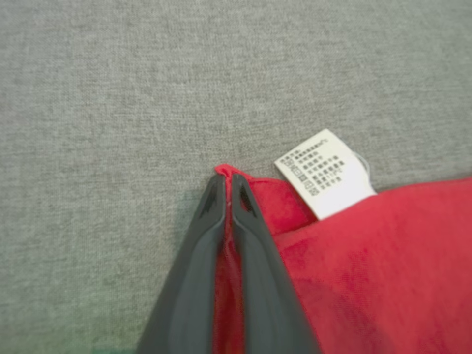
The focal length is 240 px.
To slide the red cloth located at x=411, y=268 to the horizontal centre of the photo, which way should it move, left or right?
Left.
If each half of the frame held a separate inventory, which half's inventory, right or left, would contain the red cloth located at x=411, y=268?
Right.
